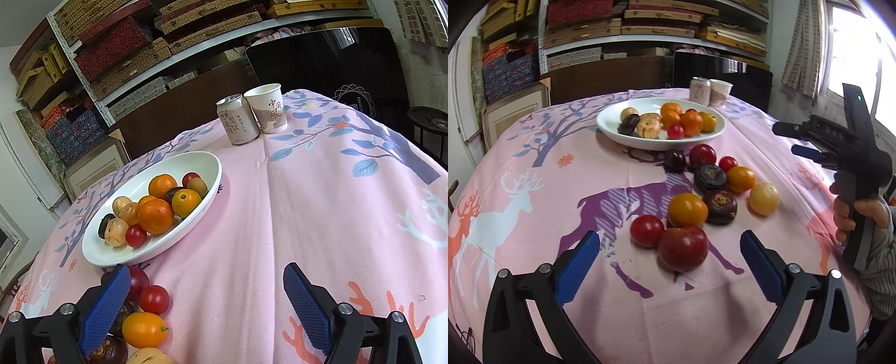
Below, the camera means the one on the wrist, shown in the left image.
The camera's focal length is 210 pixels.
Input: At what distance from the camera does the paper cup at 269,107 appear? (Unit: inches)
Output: Approximately 14.0 in.
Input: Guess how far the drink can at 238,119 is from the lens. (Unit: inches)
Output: I'd say 14.9 in.
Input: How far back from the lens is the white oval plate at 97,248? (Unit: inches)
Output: The white oval plate at 97,248 sits about 10.7 in away.
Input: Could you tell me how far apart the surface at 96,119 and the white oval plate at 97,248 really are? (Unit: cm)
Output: ~127.4 cm
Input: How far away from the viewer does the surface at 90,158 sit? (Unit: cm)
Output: Approximately 120.8 cm.
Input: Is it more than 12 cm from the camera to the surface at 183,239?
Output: yes
